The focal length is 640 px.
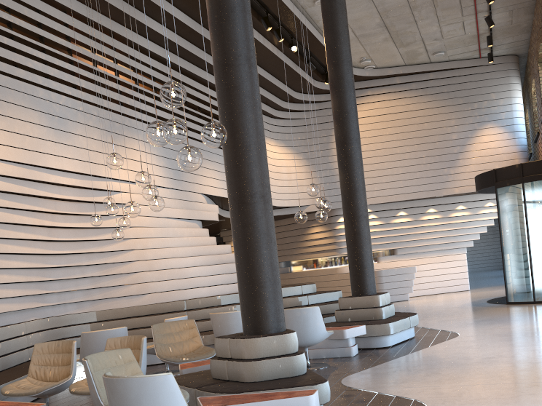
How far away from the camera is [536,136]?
1646cm

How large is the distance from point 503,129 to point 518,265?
558 cm

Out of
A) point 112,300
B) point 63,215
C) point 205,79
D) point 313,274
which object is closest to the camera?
point 63,215

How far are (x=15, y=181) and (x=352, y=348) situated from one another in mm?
4711

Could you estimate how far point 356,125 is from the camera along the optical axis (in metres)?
9.78

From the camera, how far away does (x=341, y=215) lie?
17907mm

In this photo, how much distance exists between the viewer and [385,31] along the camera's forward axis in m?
14.6

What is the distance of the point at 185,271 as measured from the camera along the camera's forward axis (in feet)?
35.1

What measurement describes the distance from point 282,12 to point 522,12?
5.63 metres

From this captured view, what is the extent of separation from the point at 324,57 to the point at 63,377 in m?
10.9

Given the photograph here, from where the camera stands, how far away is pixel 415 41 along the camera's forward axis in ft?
51.1

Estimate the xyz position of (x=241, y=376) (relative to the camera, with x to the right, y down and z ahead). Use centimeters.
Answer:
(-24, 141, 510)

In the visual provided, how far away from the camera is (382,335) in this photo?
8.61 m

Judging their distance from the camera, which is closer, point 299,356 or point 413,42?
point 299,356

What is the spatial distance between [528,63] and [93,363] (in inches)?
635

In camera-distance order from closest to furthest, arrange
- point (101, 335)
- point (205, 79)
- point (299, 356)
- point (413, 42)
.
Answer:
point (299, 356)
point (101, 335)
point (205, 79)
point (413, 42)

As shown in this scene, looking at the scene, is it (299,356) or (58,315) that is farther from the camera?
(58,315)

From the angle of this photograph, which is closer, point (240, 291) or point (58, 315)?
point (240, 291)

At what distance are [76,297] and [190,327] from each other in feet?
9.44

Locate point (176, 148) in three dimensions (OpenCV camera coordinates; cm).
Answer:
(-173, -99, 1198)

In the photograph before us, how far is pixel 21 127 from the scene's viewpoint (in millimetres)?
8076

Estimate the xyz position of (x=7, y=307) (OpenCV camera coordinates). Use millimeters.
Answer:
(-3313, 1309, 7958)

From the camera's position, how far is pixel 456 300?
50.5ft
